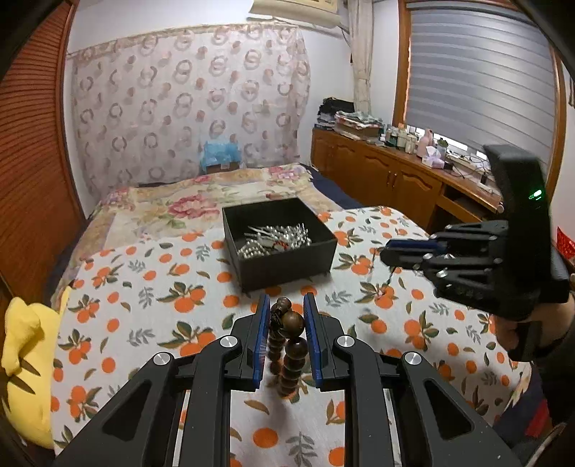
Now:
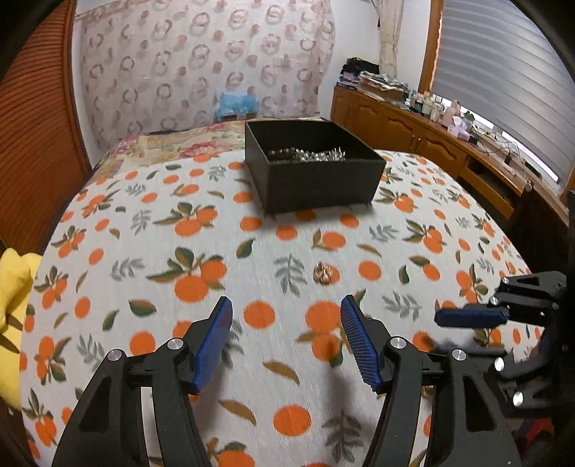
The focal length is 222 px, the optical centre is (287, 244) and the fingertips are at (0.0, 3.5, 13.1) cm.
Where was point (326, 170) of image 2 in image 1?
[287, 256]
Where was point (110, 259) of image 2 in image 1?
[126, 329]
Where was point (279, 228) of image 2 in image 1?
[253, 303]
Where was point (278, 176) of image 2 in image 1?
[248, 267]
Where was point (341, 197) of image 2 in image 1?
[302, 272]
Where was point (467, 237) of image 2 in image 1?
[422, 286]
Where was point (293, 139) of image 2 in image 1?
[264, 218]
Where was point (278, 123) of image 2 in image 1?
[249, 206]
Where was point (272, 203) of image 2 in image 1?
[246, 285]
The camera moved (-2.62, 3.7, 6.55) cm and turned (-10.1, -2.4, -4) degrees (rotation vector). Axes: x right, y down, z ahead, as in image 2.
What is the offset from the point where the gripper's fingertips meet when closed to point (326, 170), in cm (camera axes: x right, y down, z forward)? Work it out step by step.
In image 1: (287, 256)
Lens distortion: too large to triangulate
Depth ≈ 19.0 cm
Right of the camera ≈ 3.5 cm
Down from the camera ≈ -6.7 cm
From the fingertips = (right, down, depth) - fingertips = (3.5, -6.7, 19.0) - (0.0, 3.5, 13.1) = (3.5, -10.2, 5.9) cm
Between the fingers? no
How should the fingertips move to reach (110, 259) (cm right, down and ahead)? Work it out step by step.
In image 1: (126, 329)
Lens distortion: too large to triangulate
Depth ≈ 15.8 cm
Right of the camera ≈ -16.5 cm
Down from the camera ≈ 1.4 cm
From the fingertips = (right, down, depth) - fingertips = (-16.5, 1.4, 15.8) - (0.0, 3.5, 13.1) = (-16.5, -2.1, 2.7) cm
Between the fingers? no
